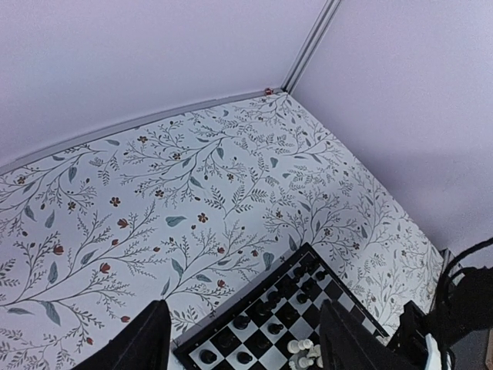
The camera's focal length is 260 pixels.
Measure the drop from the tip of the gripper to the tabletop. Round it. The drop is 26 centimeters.
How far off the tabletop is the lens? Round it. It's 36 centimeters up.
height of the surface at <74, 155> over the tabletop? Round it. Its height is 0 centimeters.
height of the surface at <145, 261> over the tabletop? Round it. It's 0 centimeters up.
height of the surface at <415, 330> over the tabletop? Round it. Its height is 16 centimeters.
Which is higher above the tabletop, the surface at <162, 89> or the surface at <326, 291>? The surface at <162, 89> is higher.
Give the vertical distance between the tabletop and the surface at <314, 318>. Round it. Its height is 2 centimeters.
